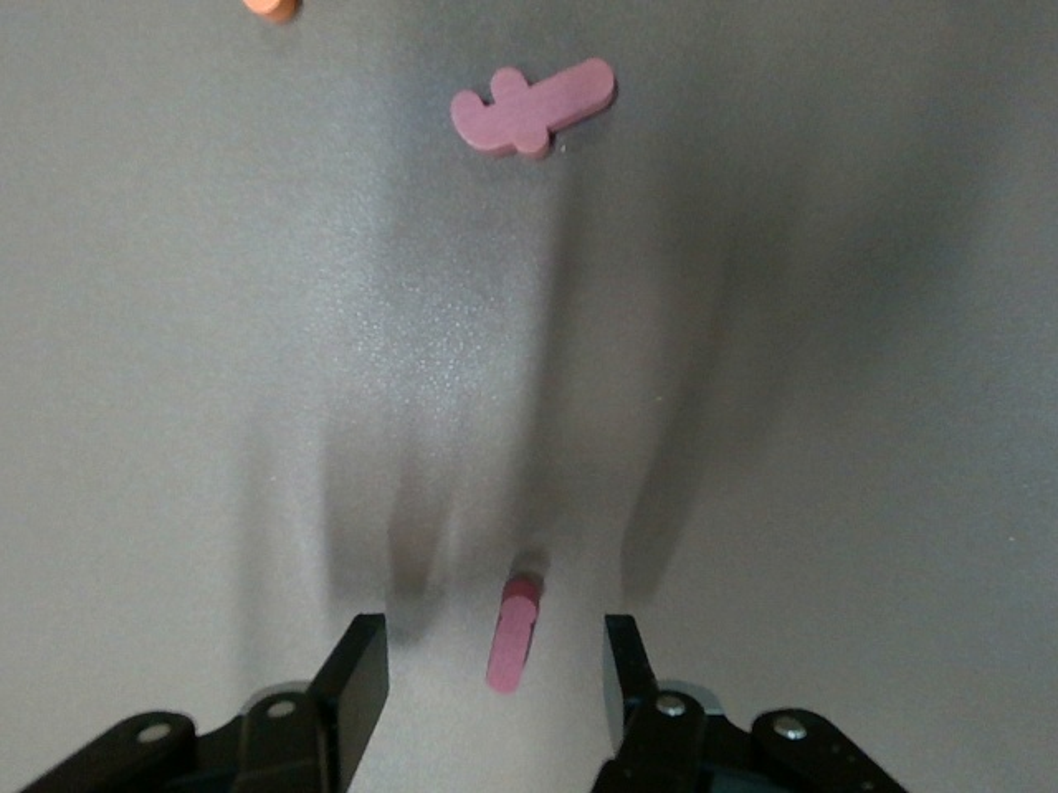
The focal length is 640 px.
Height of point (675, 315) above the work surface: 0.0 cm
